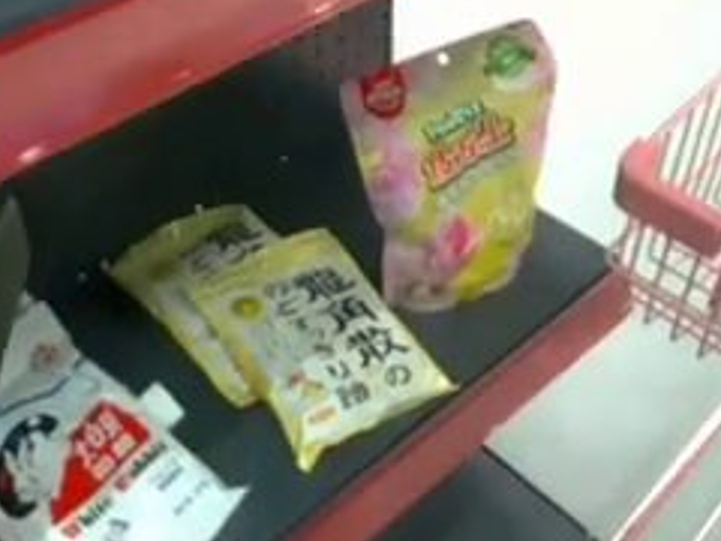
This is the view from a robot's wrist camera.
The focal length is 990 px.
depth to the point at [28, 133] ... 0.31 m
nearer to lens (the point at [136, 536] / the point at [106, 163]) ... the point at [136, 536]
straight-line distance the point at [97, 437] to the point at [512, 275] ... 0.35 m
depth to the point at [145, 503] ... 0.61 m
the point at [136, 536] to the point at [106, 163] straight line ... 0.29 m
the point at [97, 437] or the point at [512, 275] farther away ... the point at [512, 275]
